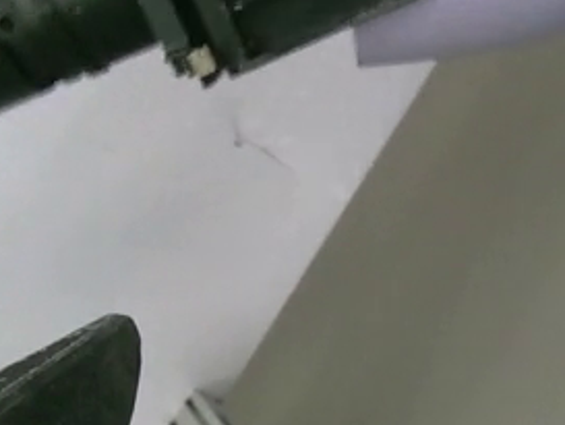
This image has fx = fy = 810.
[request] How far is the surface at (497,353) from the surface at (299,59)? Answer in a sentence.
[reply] Taking depth into account, the surface at (497,353) and the surface at (299,59) are 42.8cm apart.
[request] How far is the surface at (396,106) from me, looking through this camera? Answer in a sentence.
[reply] The distance between the lens and the surface at (396,106) is 93.2cm.
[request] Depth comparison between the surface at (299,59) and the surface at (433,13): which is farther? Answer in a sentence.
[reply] Comparing the surface at (433,13) and the surface at (299,59), the more distant object is the surface at (299,59).
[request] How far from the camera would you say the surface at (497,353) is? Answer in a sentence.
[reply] The surface at (497,353) appears at a camera distance of 57.9cm.
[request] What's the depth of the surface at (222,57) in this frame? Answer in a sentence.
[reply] In this image, the depth of the surface at (222,57) is roughly 31.8cm.
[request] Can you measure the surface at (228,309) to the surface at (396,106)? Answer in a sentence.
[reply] Going straight from the surface at (228,309) to the surface at (396,106) covers 29.8cm.
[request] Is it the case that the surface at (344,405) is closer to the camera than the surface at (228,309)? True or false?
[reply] True.
